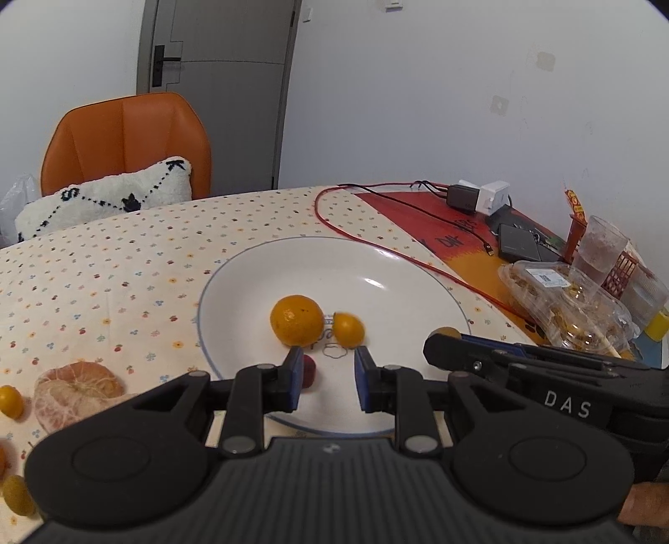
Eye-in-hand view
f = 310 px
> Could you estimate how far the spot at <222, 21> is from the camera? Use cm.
~115.6 centimetres
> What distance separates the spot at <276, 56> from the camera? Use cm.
~144.7 centimetres
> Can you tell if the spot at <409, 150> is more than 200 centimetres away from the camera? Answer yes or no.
no
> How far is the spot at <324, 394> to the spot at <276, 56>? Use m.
~1.877 metres
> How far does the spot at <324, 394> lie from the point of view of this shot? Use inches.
~7.9 inches
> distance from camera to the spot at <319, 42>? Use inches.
~49.2 inches
